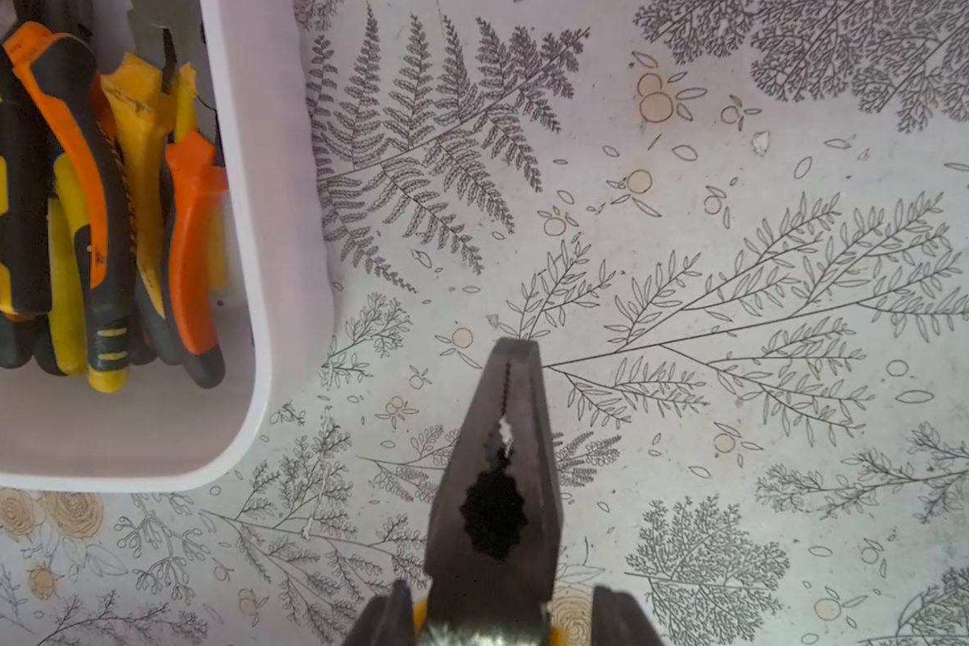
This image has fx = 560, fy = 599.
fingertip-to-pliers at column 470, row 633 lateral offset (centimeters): 0.4 left
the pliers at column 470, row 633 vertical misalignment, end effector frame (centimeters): 0.4 up
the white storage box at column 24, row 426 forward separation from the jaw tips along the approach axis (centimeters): 11.5
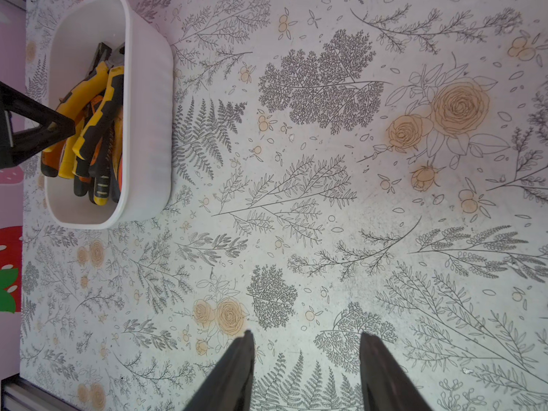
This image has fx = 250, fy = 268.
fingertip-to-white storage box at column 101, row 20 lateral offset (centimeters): 25.4 left
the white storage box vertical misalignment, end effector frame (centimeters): 15.2 up
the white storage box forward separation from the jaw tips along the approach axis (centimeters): 30.8
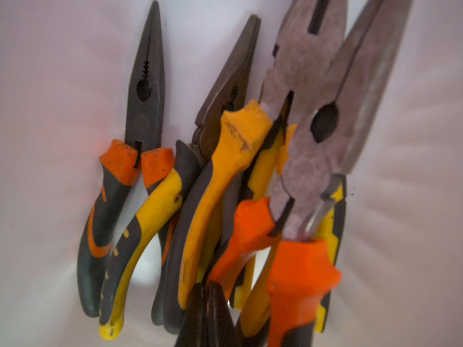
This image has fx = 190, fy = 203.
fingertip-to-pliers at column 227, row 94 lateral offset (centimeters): 0.6 right
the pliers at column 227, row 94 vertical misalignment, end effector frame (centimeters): 8.0 up
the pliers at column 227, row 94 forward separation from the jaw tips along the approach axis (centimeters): 3.4
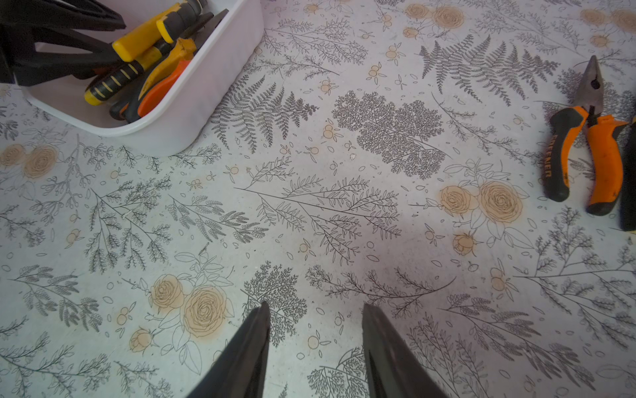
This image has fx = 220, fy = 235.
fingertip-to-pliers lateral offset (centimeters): 24.4 right
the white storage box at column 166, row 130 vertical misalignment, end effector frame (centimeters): 4.6 up
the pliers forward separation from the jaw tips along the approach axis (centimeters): 16.2
